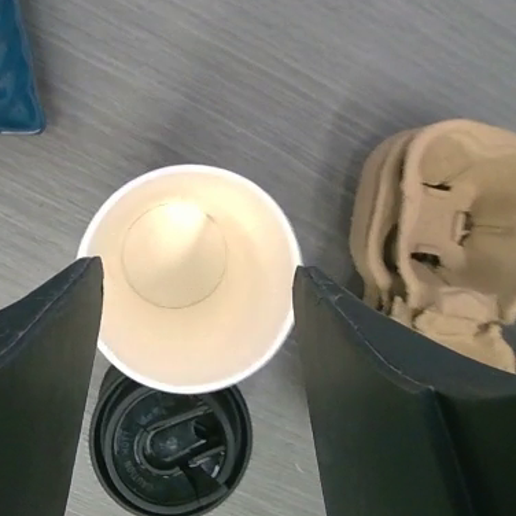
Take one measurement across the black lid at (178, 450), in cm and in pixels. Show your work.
Physical span ≈ 8.5 cm
Endpoints: (91, 437), (248, 462)
Span in the image = sqrt((248 - 91)^2 + (462 - 437)^2) = 159 px
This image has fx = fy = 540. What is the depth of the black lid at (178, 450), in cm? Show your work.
Distance from the camera = focal length * physical span / span in the image = 540 * 8.5 / 159 = 28.9 cm
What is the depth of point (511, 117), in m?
0.384
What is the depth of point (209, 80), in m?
0.353
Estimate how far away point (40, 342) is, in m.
0.095
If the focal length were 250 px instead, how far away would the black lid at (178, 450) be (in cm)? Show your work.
Distance from the camera = focal length * physical span / span in the image = 250 * 8.5 / 159 = 13.4 cm
